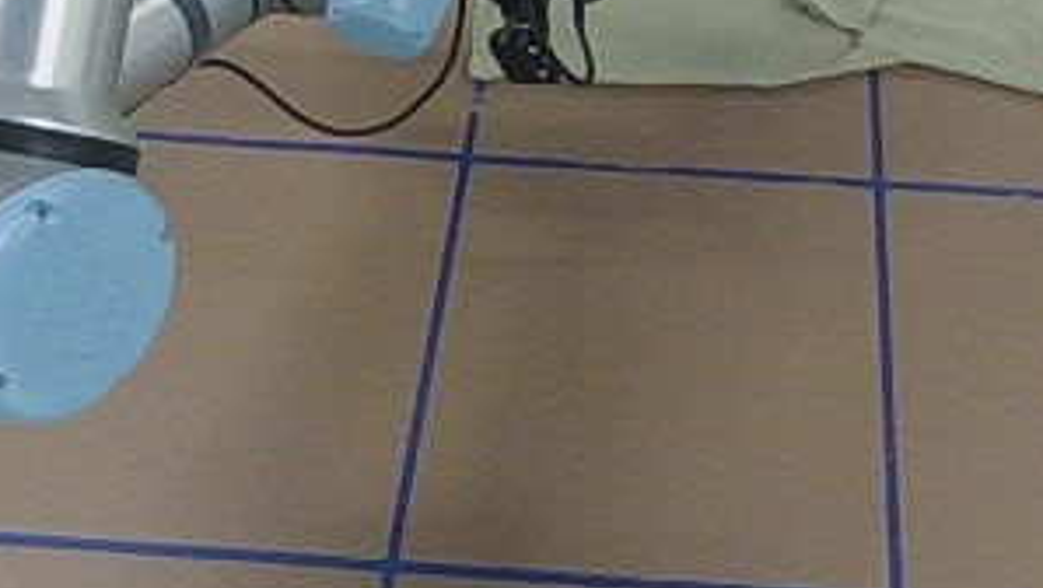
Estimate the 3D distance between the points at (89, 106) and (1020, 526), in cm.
78.2
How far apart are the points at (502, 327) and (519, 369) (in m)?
0.048
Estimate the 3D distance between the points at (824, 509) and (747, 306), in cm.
19.6
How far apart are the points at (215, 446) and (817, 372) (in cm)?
51.4
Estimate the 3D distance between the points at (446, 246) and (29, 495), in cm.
40.1
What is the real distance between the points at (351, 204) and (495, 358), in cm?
21.9
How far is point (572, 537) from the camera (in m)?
1.037
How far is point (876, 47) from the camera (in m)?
1.320
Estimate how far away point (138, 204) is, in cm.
58.8
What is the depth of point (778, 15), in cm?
136.8
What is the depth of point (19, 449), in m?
1.080
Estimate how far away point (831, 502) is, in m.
1.056
